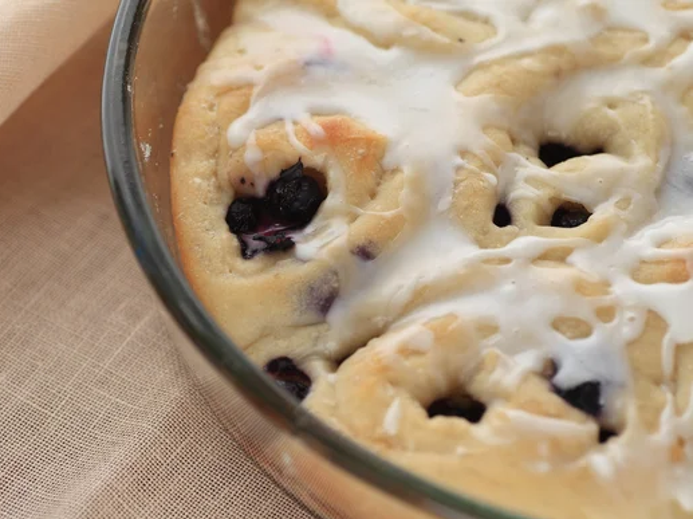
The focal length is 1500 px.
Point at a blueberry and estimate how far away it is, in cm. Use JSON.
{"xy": [294, 196], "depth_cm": 28.2}
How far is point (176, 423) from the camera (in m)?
0.298
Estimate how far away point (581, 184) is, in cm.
28.2
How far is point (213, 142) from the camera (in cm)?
29.8
